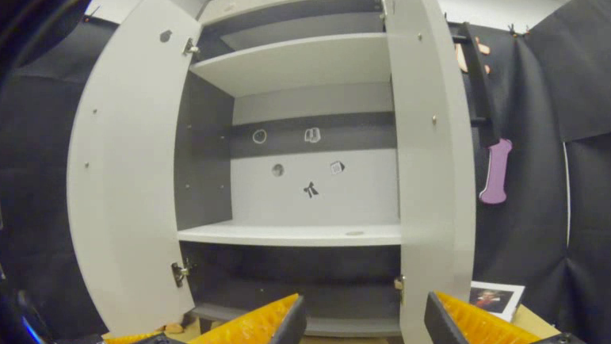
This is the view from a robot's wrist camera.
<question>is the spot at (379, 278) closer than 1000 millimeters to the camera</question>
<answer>Yep.</answer>
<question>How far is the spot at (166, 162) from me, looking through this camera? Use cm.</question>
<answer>Depth: 50.1 centimeters.</answer>
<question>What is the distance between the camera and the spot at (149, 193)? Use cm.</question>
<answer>It's 44.8 centimeters away.</answer>
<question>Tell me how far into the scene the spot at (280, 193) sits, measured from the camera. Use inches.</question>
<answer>I'd estimate 29.5 inches.</answer>
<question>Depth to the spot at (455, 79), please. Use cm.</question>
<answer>Roughly 14.7 centimeters.</answer>
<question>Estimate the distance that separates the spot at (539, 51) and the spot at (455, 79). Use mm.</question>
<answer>Just about 1221 millimeters.</answer>
